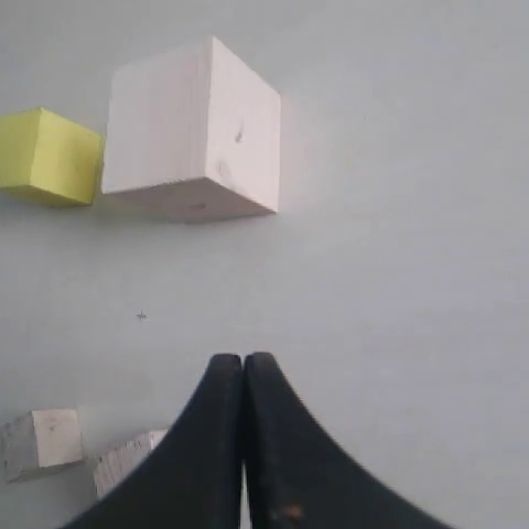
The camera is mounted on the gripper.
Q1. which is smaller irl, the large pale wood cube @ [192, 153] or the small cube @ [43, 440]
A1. small cube

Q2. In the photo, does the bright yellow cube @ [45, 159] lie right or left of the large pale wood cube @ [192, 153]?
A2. left

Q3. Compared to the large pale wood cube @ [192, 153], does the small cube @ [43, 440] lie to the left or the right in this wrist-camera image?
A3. left

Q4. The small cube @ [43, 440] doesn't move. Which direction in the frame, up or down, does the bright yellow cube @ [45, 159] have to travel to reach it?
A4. down

